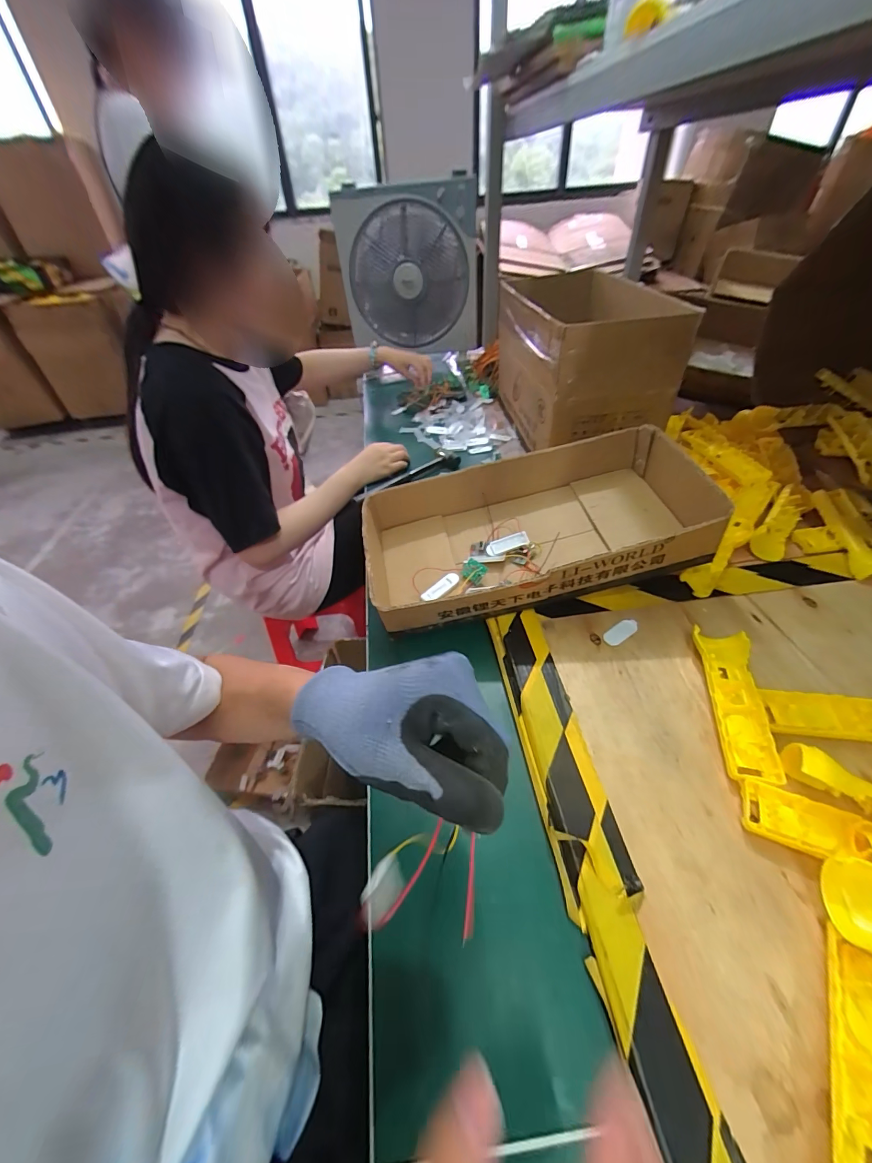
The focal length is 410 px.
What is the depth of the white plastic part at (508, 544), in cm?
57.1
